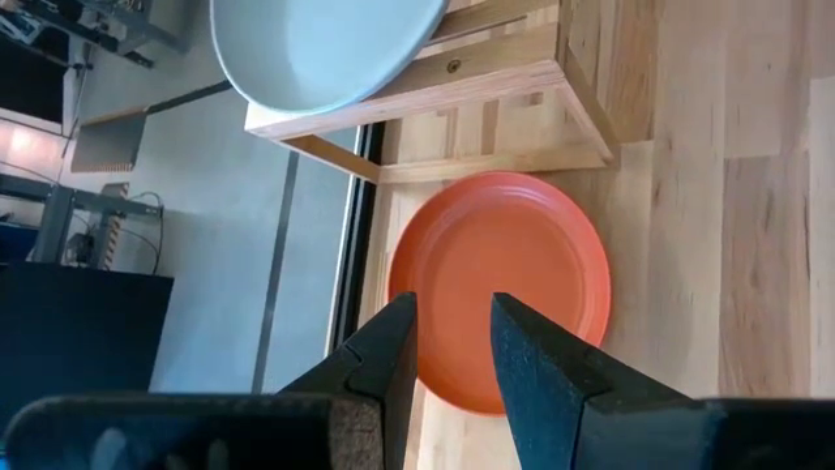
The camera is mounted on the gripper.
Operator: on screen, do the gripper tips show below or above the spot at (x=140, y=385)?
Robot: Above.
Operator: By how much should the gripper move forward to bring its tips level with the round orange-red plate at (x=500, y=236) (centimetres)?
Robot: Approximately 25.4 centimetres.
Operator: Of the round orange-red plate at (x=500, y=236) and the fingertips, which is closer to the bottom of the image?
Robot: The fingertips.
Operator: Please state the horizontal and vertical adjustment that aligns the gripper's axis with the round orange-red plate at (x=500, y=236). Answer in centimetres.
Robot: Right 5.9 centimetres and down 7.0 centimetres.
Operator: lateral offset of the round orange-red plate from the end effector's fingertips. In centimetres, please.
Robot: Right 5.9 centimetres.
